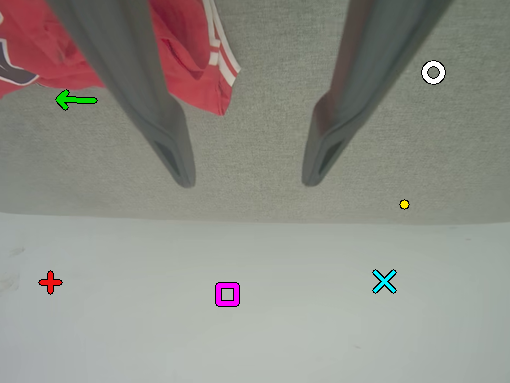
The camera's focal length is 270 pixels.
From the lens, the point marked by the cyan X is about 574 mm away.
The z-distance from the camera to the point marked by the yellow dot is 384 mm.
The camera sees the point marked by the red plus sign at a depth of 617 mm.
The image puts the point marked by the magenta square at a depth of 578 mm.
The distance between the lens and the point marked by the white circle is 216 mm.
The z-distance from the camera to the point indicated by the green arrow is 254 mm.
